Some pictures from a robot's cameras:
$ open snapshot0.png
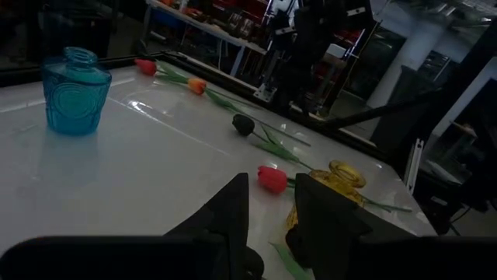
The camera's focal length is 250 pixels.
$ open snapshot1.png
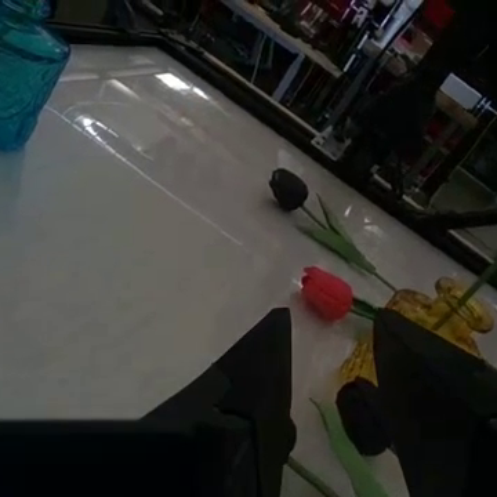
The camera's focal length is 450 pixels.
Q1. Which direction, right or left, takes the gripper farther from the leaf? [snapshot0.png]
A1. Left.

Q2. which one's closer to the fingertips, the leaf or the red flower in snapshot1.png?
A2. The leaf.

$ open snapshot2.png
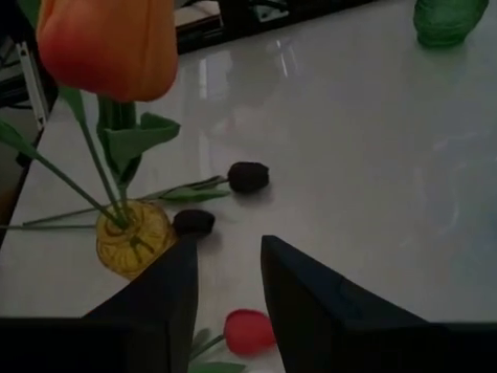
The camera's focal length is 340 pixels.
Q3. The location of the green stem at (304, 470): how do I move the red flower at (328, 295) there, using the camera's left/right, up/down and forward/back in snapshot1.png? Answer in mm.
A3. Left by 22 millimetres, down by 85 millimetres and back by 120 millimetres.

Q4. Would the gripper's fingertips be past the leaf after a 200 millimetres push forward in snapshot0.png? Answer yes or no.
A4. Yes.

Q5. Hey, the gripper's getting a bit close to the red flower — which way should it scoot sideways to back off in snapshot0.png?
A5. Left.

